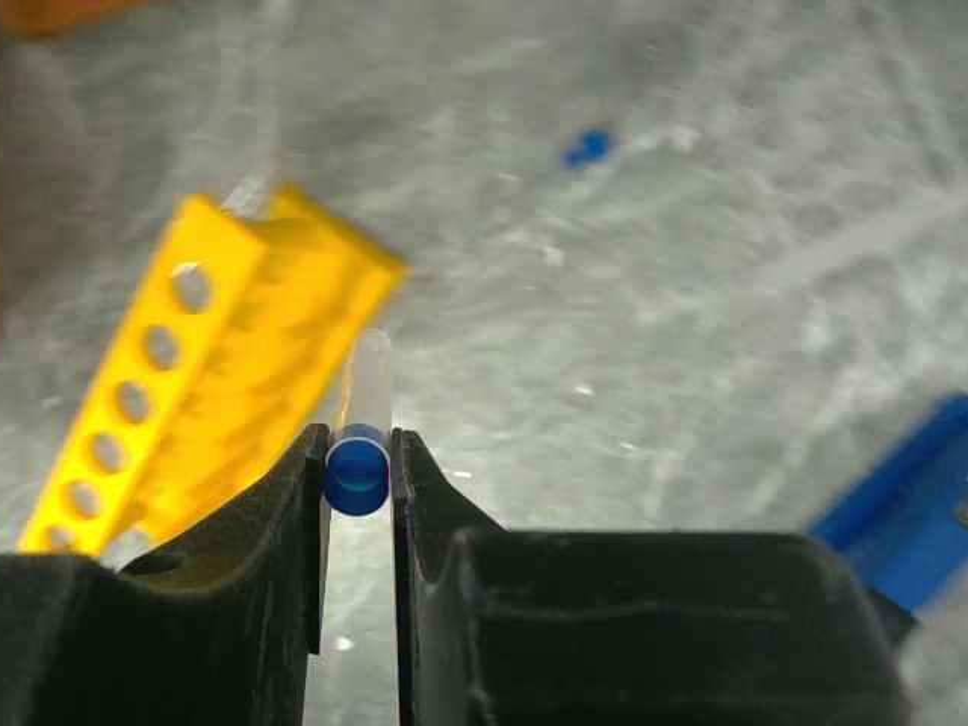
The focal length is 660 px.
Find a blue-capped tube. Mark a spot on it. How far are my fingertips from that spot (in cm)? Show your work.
Where the fingertips would meet: at (364, 442), depth ≈ 14.9 cm
Blue-capped tube: at (357, 460), depth ≈ 13.6 cm
Ahead = object depth - fingertip depth = 13.6 - 14.9 = -1.3 cm
Right of the fingertips ≈ -0.1 cm
Down from the fingertips ≈ 0.2 cm
Total distance = √(ahead² + right² + down²) = √((-1.3)² + (-0.1)² + 0.2²) = 1.3 cm
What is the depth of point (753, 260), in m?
0.289
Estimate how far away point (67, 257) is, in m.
0.396
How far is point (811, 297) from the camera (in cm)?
28.6
